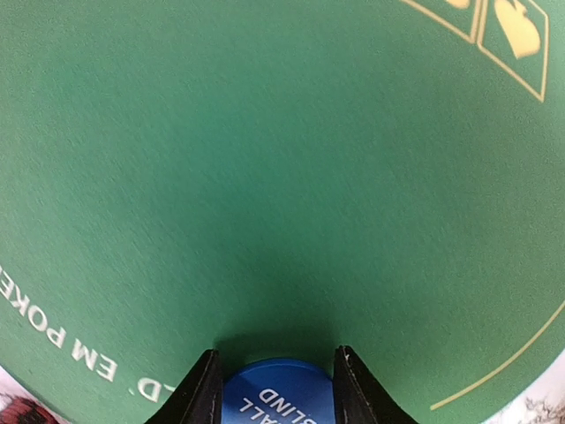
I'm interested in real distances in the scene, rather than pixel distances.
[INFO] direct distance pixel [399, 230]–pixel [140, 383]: 10.8 cm.
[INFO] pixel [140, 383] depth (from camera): 9.4 cm.
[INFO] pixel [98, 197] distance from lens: 8.7 cm.
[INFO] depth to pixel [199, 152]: 8.8 cm.
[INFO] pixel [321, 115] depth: 8.9 cm.
